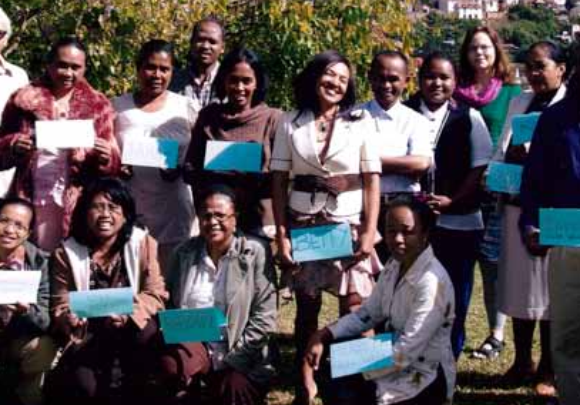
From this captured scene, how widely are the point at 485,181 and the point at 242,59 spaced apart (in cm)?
178

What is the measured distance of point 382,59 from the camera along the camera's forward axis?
234 inches

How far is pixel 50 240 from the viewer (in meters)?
5.91

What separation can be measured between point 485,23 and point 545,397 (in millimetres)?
2775

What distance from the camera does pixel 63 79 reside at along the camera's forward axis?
19.1 ft

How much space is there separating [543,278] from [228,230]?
6.78 ft

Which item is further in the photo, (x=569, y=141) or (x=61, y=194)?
(x=61, y=194)

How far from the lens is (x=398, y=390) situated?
207 inches

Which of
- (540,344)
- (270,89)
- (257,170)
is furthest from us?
(270,89)

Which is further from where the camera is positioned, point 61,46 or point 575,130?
point 61,46

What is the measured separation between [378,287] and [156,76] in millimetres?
1909

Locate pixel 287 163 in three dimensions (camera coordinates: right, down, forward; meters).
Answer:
(-0.02, -0.23, 5.62)

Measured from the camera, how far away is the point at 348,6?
8804 millimetres

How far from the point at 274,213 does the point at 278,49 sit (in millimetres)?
3332

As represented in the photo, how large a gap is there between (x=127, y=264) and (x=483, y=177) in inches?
90.3

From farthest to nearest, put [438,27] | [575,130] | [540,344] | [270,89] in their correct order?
[438,27] > [270,89] > [540,344] > [575,130]

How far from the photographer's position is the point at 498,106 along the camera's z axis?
659 cm

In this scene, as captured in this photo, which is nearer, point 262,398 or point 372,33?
point 262,398

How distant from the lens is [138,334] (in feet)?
18.9

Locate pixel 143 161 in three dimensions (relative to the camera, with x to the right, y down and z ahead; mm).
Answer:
(-896, -248, 5870)

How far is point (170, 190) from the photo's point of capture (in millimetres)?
6216

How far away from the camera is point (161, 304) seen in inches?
231

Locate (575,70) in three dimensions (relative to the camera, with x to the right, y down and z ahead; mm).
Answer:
(1421, -660, 4896)
